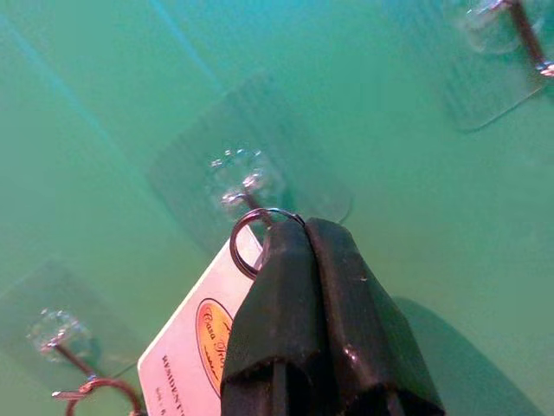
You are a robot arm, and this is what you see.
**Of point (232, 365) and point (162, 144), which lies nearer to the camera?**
point (232, 365)

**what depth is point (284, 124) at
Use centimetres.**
10.3 cm

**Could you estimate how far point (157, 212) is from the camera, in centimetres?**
11.4 cm

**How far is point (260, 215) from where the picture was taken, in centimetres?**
10.9 cm

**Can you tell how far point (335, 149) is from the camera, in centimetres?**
10.3 cm

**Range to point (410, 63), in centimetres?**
9.4 cm

